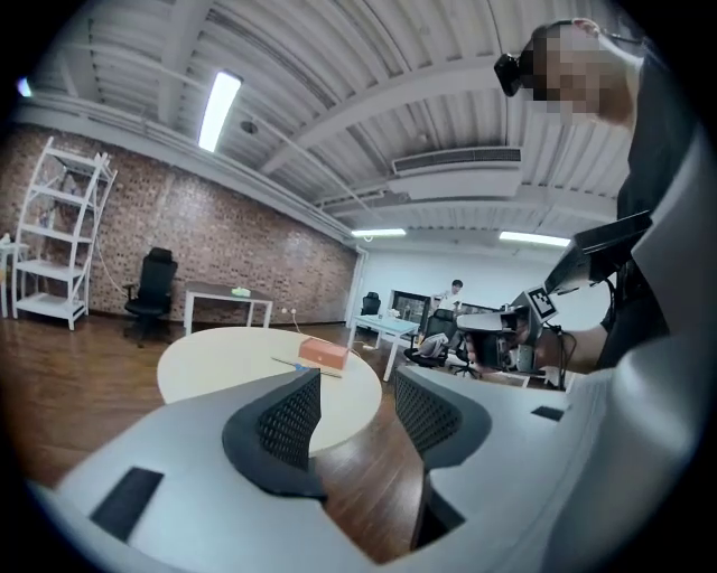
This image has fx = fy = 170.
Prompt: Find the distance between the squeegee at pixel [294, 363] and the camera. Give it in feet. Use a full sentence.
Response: From the lens, the squeegee at pixel [294, 363] is about 2.5 feet away.

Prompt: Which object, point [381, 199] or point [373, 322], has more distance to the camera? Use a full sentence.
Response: Comparing how far point [381, 199] and point [373, 322] are from the camera, the farther is point [381, 199].

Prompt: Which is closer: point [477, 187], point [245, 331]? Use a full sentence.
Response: Between point [477, 187] and point [245, 331], the lens is nearest to point [245, 331].

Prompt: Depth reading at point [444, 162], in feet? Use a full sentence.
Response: The camera is separated from point [444, 162] by 5.0 feet.

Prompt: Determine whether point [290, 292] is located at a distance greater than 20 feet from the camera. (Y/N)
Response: N

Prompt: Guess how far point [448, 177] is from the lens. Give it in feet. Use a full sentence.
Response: The range from the camera to point [448, 177] is 5.6 feet.

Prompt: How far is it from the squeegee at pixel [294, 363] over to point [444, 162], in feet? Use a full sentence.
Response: The distance of the squeegee at pixel [294, 363] from point [444, 162] is about 7.5 feet.

